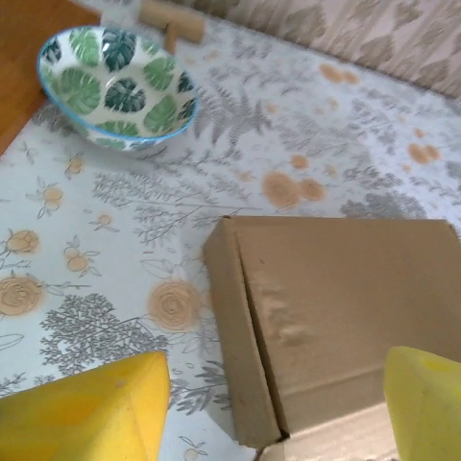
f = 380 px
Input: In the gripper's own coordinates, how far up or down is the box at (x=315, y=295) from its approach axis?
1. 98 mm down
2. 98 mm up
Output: 1.
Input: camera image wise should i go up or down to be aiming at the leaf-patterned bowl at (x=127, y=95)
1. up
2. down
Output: 1.
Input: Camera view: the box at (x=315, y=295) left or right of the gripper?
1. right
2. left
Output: 1.
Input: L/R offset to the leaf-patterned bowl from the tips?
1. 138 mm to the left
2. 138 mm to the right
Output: 1.
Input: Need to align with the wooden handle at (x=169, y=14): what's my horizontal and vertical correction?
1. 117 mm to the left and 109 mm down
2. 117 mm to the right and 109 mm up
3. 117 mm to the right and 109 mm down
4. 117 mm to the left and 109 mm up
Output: 4.
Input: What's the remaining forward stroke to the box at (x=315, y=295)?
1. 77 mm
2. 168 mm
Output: 2.
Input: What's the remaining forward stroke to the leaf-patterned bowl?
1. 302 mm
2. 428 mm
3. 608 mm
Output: 1.
